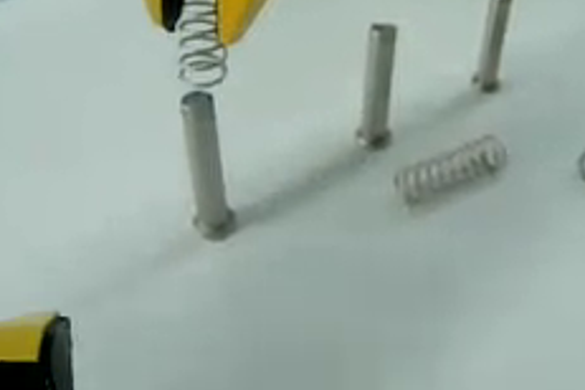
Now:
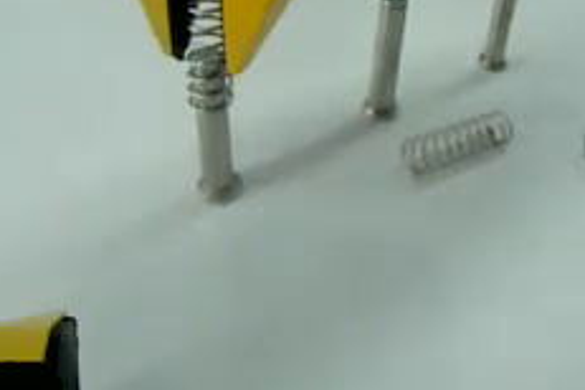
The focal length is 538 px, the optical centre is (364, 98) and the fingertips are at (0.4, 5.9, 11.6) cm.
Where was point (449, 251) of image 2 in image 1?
[443, 280]
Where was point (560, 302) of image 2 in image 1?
[555, 326]
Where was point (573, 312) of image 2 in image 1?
[568, 336]
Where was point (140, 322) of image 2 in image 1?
[138, 356]
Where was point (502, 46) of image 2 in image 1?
[495, 67]
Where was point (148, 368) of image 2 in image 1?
out of view
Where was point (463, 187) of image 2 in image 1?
[458, 215]
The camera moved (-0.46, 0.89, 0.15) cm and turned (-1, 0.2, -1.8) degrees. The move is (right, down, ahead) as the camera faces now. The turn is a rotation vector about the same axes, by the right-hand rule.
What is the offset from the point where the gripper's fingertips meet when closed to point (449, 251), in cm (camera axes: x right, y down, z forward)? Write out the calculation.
In image 1: (443, 280)
Lens distortion: too large to triangulate
Depth by eye ≈ 18.8 cm
Right of the camera ≈ 3.1 cm
Down from the camera ≈ 5.6 cm
Offset = (right, down, depth) - fingertips = (3.1, 5.6, 18.8) - (0.4, 5.9, 11.6) = (2.7, -0.3, 7.2) cm
Would closing now pinch that exact spot? no
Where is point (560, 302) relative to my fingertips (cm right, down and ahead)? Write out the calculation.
In image 1: (555, 326)
Lens distortion: too large to triangulate
Depth by eye ≈ 17.0 cm
Right of the camera ≈ 6.9 cm
Down from the camera ≈ 7.2 cm
Offset = (right, down, depth) - fingertips = (6.9, 7.2, 17.0) - (0.4, 5.9, 11.6) = (6.5, 1.3, 5.4) cm
Would closing now pinch that exact spot? no
